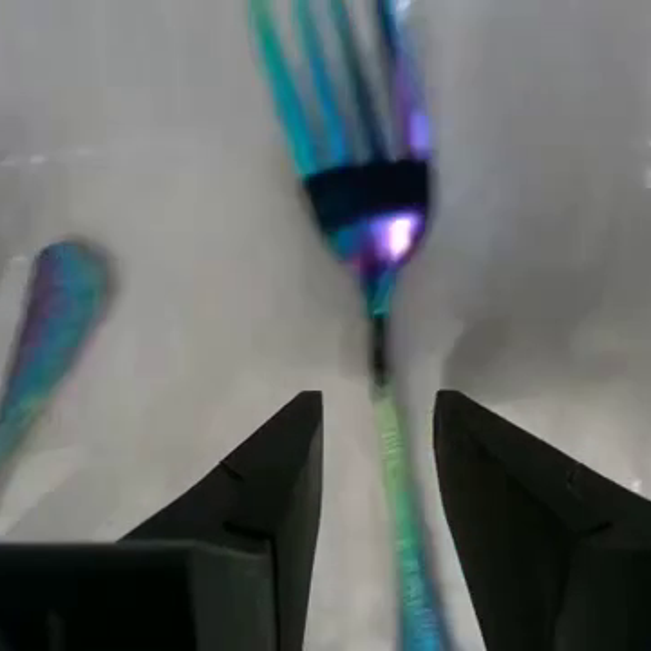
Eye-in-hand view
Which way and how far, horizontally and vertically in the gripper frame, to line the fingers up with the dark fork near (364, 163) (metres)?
left 0.005 / up 0.045
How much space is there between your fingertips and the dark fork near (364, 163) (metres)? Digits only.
0.047
